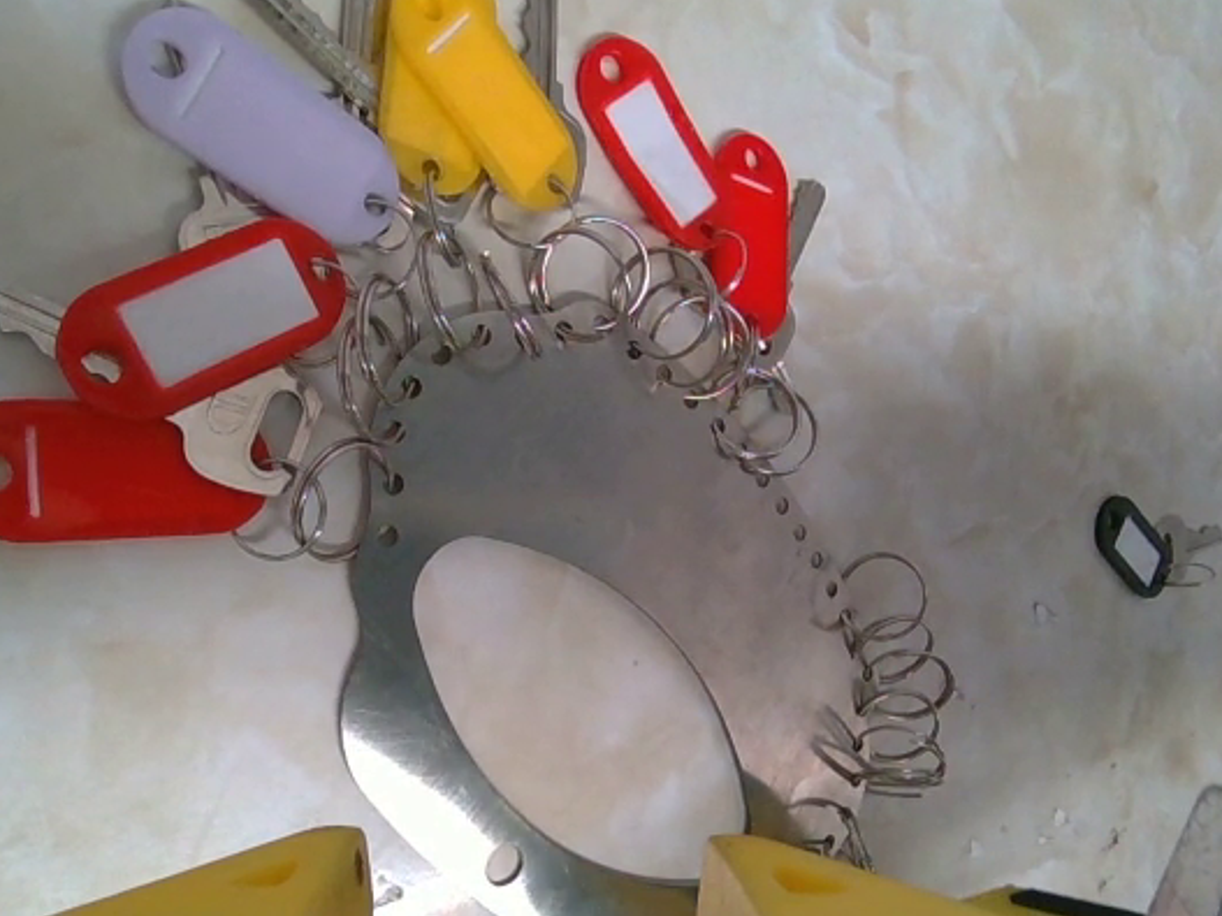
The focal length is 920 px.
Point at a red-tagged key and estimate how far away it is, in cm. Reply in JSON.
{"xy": [216, 314], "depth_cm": 14.6}
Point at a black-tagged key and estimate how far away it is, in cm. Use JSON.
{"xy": [1130, 541], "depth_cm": 31.6}
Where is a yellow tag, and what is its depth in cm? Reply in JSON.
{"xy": [464, 61], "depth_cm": 16.8}
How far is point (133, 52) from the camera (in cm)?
14.4
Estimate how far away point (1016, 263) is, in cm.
27.5
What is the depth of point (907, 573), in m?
0.26
